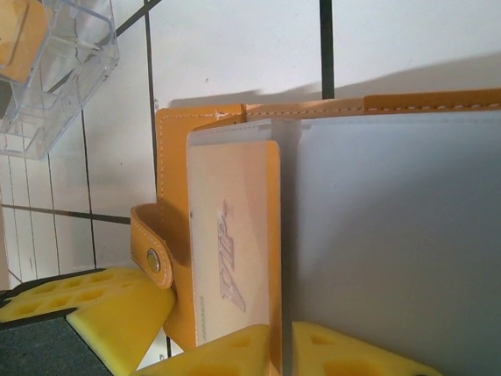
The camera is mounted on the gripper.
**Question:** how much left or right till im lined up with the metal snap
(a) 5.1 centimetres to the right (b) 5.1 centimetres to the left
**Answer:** b

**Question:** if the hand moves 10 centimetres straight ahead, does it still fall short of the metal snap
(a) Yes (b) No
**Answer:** b

